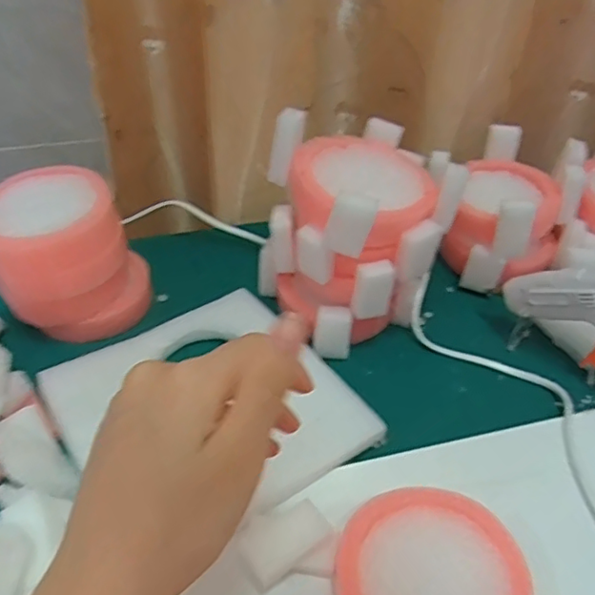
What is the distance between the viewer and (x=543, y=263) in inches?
21.70

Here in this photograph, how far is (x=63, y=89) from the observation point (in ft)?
2.013

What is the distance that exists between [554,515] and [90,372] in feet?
1.073

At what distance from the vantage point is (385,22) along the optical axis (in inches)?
23.51

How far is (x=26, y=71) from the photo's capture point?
1.962 ft

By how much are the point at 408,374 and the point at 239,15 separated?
314 millimetres

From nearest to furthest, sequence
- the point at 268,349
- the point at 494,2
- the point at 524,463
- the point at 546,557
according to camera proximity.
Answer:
the point at 268,349 < the point at 546,557 < the point at 524,463 < the point at 494,2

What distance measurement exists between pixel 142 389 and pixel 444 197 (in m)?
0.282

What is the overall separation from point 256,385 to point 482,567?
0.634ft

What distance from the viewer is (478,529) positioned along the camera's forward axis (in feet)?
1.085

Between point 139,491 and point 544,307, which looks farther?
point 544,307

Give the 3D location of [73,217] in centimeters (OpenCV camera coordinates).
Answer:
(-15.9, -5.7, 42.4)

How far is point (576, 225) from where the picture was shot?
0.519 metres

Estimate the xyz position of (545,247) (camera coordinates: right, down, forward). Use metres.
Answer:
(0.230, -0.046, 0.550)

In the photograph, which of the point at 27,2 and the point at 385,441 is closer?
the point at 385,441

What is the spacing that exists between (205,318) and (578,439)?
0.283 m

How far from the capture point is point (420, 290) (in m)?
0.483

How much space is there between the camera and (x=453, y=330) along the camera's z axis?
19.33 inches

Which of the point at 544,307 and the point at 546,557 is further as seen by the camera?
the point at 544,307

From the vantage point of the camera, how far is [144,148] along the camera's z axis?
629 millimetres

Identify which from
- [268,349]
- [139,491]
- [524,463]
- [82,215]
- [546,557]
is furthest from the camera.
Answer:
[82,215]

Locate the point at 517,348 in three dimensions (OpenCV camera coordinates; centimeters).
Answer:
(17.8, 4.1, 48.2)

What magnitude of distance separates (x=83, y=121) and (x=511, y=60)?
44.2 centimetres
